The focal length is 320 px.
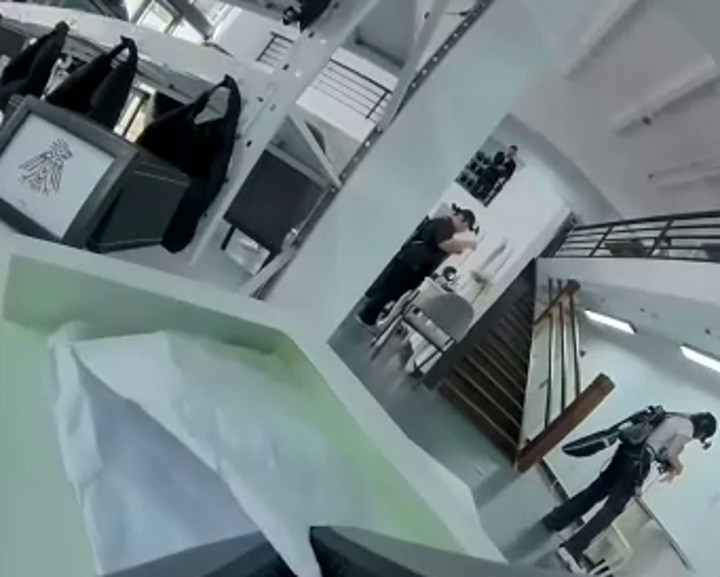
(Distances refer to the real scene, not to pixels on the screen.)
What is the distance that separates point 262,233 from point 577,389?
3.44 meters

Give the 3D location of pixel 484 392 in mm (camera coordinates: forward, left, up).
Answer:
(3167, -1330, -1024)

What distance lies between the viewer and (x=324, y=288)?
0.93 meters

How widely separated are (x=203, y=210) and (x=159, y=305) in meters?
0.29

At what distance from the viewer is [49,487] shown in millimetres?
80

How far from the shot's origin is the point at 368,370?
231.7cm

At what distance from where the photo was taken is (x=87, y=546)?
0.235 ft

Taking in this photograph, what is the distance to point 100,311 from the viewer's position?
0.15 metres

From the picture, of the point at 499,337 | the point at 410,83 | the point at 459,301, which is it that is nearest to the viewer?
the point at 410,83

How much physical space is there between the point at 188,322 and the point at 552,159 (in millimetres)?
7721

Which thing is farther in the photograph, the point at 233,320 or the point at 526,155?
the point at 526,155

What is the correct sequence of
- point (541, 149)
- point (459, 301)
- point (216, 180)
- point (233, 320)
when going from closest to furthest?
point (233, 320), point (216, 180), point (459, 301), point (541, 149)

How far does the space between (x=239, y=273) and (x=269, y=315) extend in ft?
2.60

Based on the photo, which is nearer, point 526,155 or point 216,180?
point 216,180

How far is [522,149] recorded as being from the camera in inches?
247.14

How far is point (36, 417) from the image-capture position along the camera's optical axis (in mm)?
96

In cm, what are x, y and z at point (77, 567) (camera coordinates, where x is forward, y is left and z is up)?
(6.5, 11.5, -10.9)

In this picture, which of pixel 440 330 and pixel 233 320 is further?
pixel 440 330

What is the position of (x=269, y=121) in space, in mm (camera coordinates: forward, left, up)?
(432, 118, 240)

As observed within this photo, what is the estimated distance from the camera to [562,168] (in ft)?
20.32

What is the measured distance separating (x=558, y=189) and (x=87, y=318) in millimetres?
7762

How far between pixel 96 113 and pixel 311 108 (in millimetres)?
6543

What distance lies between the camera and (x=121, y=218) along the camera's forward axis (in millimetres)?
255
